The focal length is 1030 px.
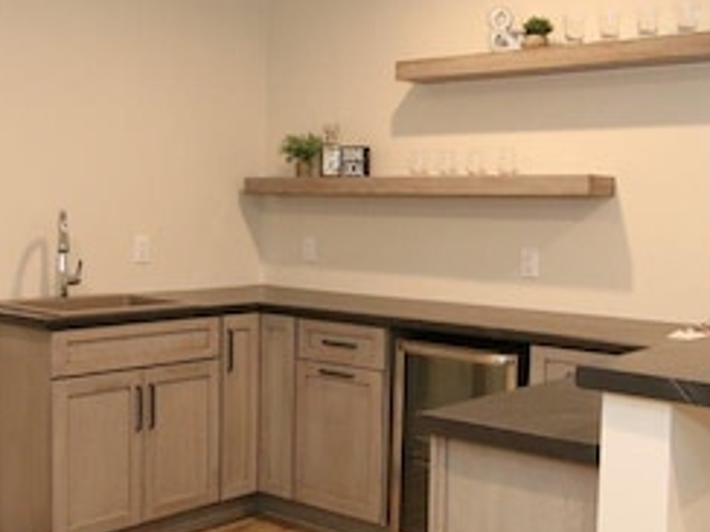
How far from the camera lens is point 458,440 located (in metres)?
2.05

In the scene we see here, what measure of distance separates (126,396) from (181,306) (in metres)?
0.41

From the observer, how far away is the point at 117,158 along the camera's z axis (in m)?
4.49

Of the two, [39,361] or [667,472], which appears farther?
[39,361]

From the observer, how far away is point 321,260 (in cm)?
496

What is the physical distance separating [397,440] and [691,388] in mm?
2344

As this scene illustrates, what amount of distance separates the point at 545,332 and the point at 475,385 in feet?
1.12

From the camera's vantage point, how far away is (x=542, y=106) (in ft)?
13.5

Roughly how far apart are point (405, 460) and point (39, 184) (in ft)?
6.04

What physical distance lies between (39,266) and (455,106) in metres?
1.86

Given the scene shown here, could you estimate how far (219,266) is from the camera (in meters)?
4.97

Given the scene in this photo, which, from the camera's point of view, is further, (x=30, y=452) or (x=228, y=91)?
(x=228, y=91)

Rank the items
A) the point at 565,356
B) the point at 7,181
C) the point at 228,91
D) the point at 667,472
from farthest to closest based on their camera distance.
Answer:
the point at 228,91 > the point at 7,181 > the point at 565,356 > the point at 667,472

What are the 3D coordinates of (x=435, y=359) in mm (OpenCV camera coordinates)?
(295, 340, 3782)

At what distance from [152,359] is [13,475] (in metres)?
0.64

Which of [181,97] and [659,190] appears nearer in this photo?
[659,190]

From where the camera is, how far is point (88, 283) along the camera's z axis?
14.4 feet

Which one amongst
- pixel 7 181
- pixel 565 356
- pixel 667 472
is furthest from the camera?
pixel 7 181

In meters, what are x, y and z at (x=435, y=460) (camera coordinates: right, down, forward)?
(0.17, 0.40, 2.13)

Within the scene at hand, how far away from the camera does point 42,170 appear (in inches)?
165

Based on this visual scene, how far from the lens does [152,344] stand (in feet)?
12.8

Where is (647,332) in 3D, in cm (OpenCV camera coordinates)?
(101, 23, 355)

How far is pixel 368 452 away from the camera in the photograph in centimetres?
397
